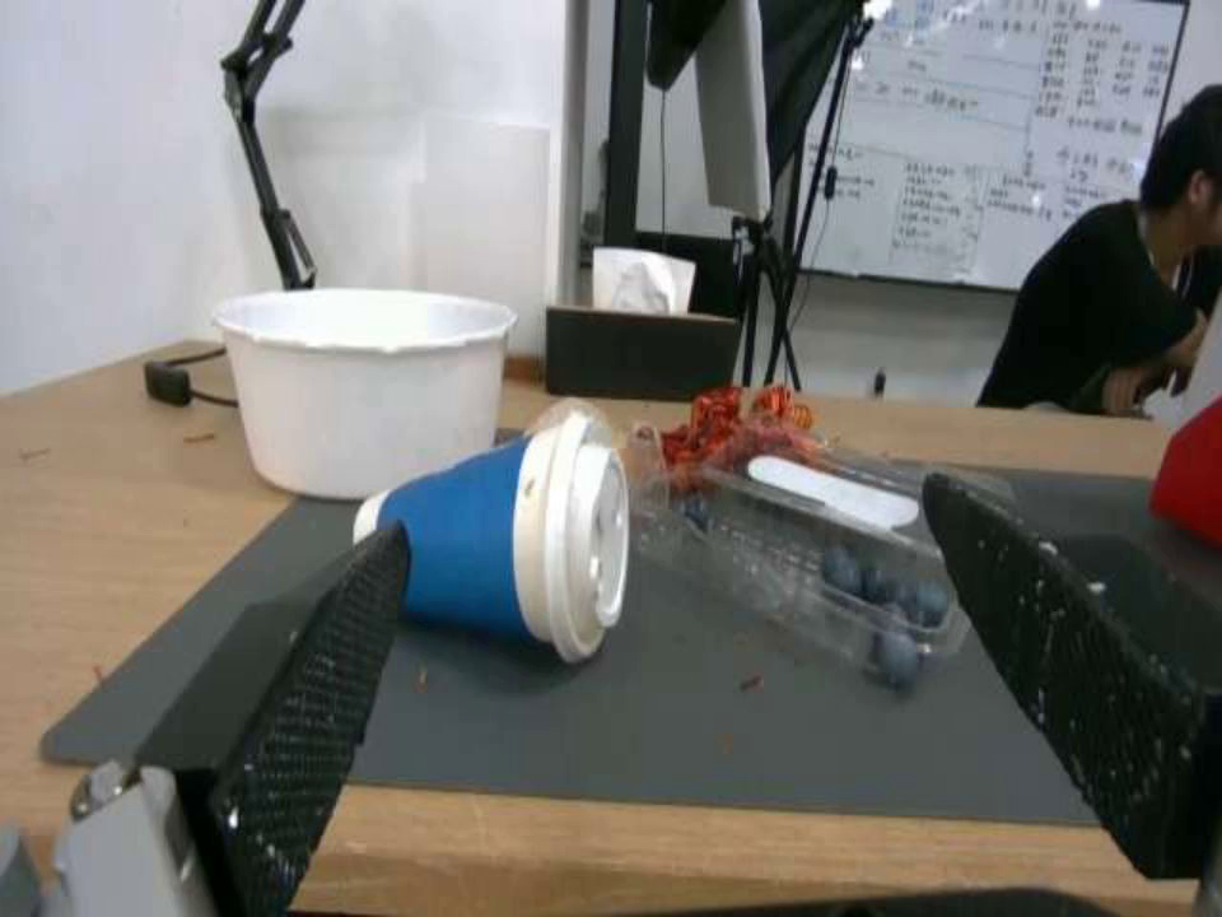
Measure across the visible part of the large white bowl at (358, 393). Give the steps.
Physical span ~ 18.1 cm
Endpoints: (237, 393), (499, 393)
Apparent span = 499 - 237 = 262 px
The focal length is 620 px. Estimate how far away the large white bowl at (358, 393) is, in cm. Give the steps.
Depth = focal length * physical span / apparent span = 620 * 18.1 / 262 = 42.8 cm
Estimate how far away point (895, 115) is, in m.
2.413
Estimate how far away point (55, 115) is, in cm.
75.1
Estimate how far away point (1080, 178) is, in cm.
249.1
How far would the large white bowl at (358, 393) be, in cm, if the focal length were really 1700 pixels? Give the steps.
Depth = focal length * physical span / apparent span = 1700 * 18.1 / 262 = 117.4 cm
